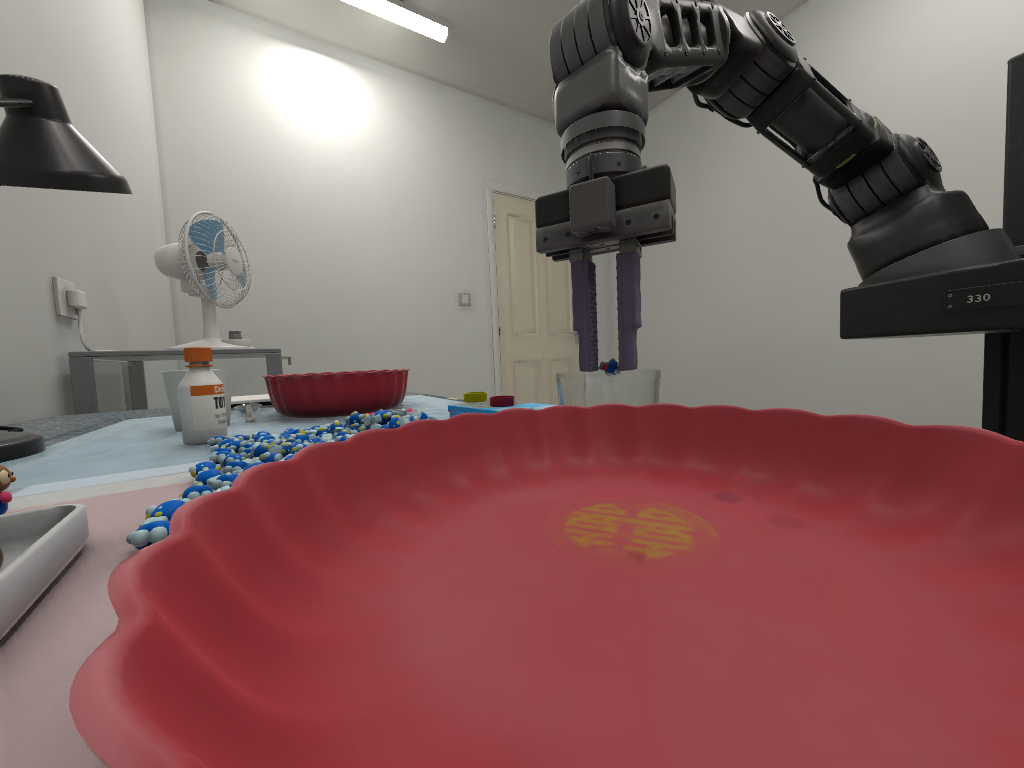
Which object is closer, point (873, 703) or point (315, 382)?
point (873, 703)

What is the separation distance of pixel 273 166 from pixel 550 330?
195.5 cm

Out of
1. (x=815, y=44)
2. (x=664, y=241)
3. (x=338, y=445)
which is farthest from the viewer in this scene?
(x=815, y=44)

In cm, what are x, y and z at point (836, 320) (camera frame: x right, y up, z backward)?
(165.8, 32.4, -196.3)

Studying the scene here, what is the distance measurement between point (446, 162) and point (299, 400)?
2433mm

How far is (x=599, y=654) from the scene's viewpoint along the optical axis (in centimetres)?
8.7

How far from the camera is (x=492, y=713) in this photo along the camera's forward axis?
73 millimetres

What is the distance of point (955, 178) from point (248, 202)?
10.469ft

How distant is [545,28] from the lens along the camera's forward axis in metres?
2.073

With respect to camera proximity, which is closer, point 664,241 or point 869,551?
point 869,551

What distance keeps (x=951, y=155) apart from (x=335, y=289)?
2908 millimetres

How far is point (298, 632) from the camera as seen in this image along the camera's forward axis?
0.290 ft

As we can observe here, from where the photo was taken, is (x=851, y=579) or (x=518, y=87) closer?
(x=851, y=579)

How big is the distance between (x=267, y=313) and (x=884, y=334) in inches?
91.81

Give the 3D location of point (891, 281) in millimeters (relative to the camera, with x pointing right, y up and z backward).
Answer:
(536, 145, -543)

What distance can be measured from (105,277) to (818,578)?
162.5 centimetres

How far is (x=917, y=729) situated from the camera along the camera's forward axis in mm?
67

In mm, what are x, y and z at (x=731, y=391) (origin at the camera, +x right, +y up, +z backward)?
(1395, -48, -2443)

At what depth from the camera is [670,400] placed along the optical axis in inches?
111.33

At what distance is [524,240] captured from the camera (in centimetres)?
281.6

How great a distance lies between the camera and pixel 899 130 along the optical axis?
1.725 metres

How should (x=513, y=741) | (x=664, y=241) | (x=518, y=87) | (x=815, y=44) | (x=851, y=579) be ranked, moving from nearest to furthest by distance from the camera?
(x=513, y=741)
(x=851, y=579)
(x=664, y=241)
(x=815, y=44)
(x=518, y=87)

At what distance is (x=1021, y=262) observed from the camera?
17.11 inches
